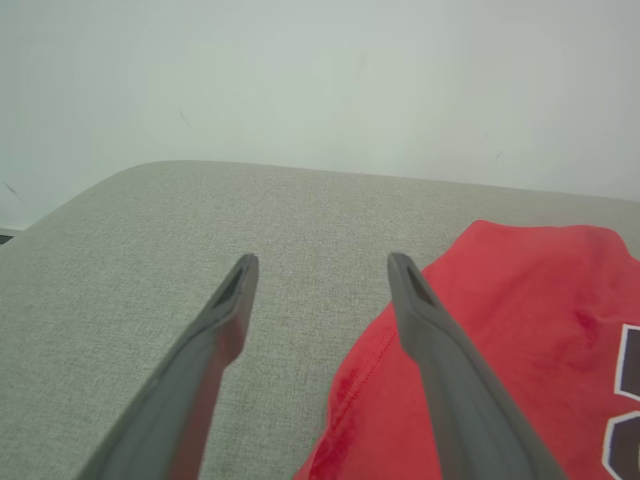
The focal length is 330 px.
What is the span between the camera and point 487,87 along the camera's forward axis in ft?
1.792

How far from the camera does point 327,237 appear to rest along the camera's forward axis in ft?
0.986

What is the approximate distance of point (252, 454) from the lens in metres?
0.157

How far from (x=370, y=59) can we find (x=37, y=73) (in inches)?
24.54

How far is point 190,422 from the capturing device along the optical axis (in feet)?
0.196

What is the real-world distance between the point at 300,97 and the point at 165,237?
393 mm

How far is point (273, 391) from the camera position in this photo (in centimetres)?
18.2

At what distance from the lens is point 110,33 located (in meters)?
0.558

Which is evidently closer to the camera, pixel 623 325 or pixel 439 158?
pixel 623 325

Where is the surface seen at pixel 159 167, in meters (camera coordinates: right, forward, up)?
(-0.238, 0.481, 0.108)

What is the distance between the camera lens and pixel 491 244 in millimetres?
258

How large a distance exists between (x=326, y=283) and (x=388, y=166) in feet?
1.419

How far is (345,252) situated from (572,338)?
169 millimetres

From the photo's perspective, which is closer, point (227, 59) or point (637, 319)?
point (637, 319)

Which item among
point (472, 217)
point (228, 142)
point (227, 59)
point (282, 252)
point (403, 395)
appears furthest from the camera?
point (228, 142)

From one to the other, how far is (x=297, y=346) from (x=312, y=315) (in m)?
0.027

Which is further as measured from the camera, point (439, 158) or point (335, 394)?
point (439, 158)

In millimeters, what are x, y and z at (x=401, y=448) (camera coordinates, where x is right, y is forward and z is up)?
(40, 154, -104)

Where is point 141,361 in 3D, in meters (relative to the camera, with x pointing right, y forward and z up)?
(-0.111, 0.195, -0.076)

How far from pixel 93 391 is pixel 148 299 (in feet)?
0.232

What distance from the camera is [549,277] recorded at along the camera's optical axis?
8.89 inches

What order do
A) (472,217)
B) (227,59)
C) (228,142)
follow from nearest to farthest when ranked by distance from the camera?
(472,217)
(227,59)
(228,142)

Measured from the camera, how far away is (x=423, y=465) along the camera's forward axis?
0.148m
